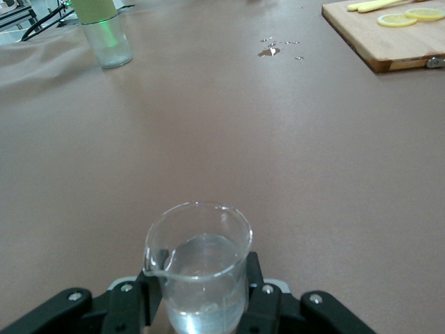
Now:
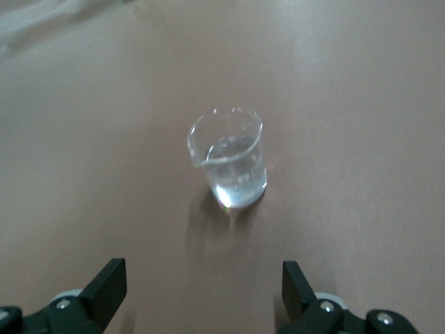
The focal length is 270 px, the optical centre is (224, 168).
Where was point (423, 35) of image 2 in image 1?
[408, 134]
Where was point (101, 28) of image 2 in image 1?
[73, 96]
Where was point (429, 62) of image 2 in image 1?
[420, 169]
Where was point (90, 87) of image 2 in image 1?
[44, 166]
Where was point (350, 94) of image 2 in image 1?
[337, 203]
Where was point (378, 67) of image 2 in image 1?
[366, 170]
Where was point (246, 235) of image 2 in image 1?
out of view
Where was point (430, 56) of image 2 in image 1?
[420, 161]
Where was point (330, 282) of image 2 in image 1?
out of view
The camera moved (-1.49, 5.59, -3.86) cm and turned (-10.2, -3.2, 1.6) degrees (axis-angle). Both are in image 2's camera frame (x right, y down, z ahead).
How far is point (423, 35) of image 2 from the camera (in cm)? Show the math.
In image 1: (408, 134)
Lens distortion: small
With the camera's turn undone = (408, 134) rotated by (10.2, 3.2, -1.6) degrees = (438, 75)
Shift in y = 75 - 35 = 40 px
Pixels from centre = 75 - 168 = -93 px
Depth = (focal length * move down - pixels from centre * move ahead) / shift = (270 * 5.59 - (-93) * (-3.86)) / 40 = (1509.3 - 358.98) / 40 = 1150.32 / 40 = 28.8 cm
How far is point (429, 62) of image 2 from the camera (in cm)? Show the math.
In image 1: (420, 169)
Lens distortion: small
With the camera's turn undone = (420, 169) rotated by (10.2, 3.2, -1.6) degrees = (447, 113)
Shift in y = 113 - 62 = 51 px
Pixels from centre = 113 - 168 = -55 px
Depth = (focal length * move down - pixels from centre * move ahead) / shift = (270 * 5.59 - (-55) * (-3.86)) / 51 = (1509.3 - 212.3) / 51 = 1297 / 51 = 25.4 cm
